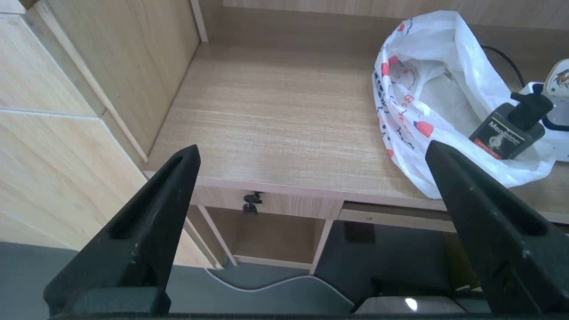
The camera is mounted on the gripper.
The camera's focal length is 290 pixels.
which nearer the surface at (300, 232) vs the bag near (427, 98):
the bag near (427, 98)
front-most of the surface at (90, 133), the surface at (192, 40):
the surface at (90, 133)
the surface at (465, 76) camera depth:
469 mm
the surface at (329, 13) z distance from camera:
675 mm
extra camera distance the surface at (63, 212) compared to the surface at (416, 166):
227 mm
